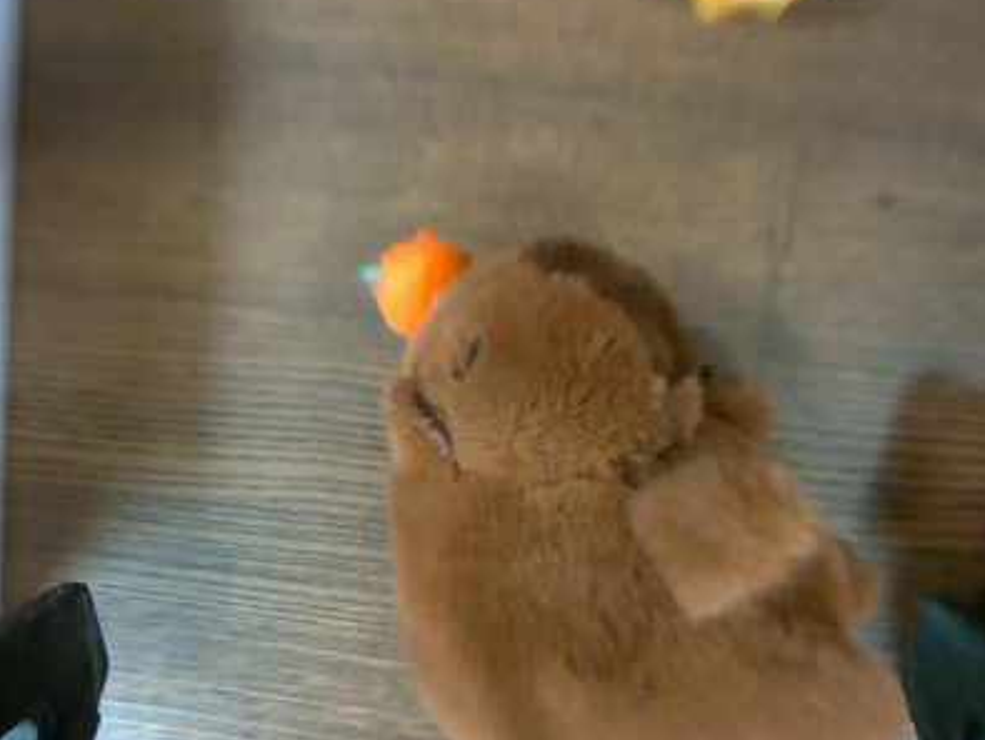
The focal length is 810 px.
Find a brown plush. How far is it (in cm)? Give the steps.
Position in the image: (636, 593)
Opposite edges: (398, 574), (799, 487)
Span in the image = √((799 - 398)² + (574 - 487)²) = 410 px
True span ≈ 7.2 cm
Distance = focal length · true span / span in the image = 810 · 7.2 / 410 = 14.2 cm
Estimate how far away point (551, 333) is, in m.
0.14
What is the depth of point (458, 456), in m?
0.14
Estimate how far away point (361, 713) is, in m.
0.21
